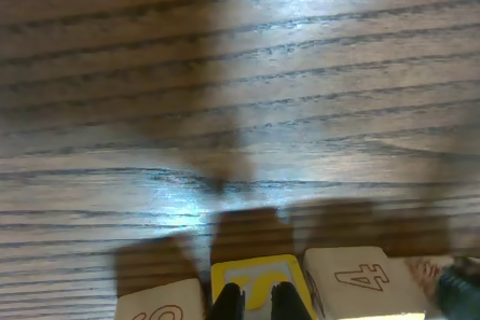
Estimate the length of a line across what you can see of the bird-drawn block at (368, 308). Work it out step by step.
True size ≈ 3.3 cm
Edge pixels: (315, 310), (423, 306)
Size in the image = √((423 - 315)² + (310 - 306)²) = 108 px
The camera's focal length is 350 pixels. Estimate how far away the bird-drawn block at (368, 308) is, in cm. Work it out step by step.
Depth = focal length · true size / size in the image = 350 · 3.3 / 108 = 10.7 cm
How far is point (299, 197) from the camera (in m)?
0.113
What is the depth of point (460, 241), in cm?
13.5
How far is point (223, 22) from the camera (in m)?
0.083
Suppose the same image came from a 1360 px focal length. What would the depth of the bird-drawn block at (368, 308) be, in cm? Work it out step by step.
Depth = focal length · true size / size in the image = 1360 · 3.3 / 108 = 41.6 cm
